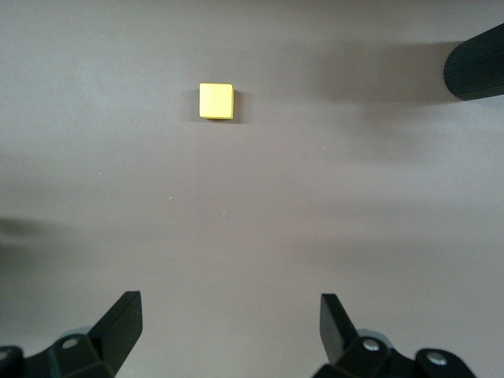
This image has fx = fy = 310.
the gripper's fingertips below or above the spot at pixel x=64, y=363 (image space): Above.
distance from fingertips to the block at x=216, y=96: 36 cm.
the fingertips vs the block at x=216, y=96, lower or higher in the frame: Lower.
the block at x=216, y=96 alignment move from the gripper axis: Left: 4 cm and up: 17 cm.
